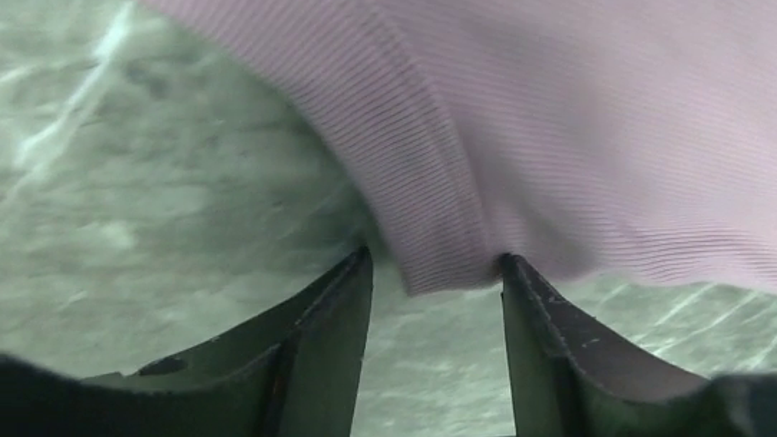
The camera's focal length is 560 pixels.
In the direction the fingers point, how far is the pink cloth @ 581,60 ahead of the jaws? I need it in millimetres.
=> 22 mm
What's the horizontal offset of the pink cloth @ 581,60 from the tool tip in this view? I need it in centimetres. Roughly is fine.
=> Right: 3 cm
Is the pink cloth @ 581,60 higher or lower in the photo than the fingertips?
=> Higher
